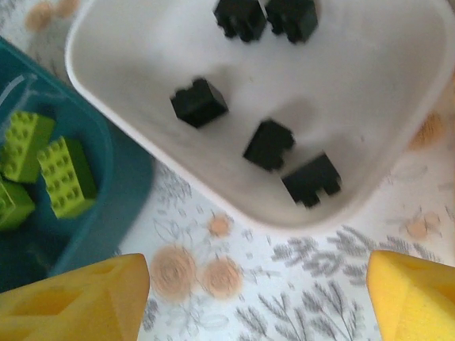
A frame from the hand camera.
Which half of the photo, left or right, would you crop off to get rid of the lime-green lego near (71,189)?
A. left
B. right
A
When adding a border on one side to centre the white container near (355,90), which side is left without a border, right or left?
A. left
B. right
A
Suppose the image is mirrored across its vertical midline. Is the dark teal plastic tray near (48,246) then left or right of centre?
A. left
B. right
B
